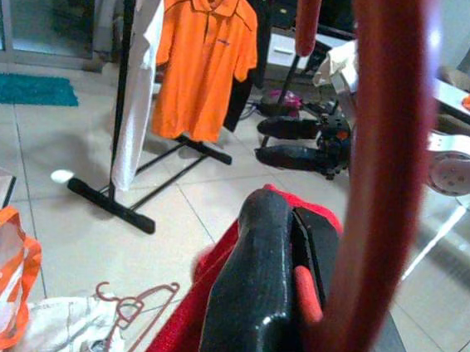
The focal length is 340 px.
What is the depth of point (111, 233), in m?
1.107
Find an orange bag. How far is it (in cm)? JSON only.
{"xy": [15, 252], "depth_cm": 70.3}
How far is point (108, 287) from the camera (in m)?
0.937
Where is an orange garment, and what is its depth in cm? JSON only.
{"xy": [208, 47], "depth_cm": 138.8}
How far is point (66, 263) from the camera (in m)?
0.974
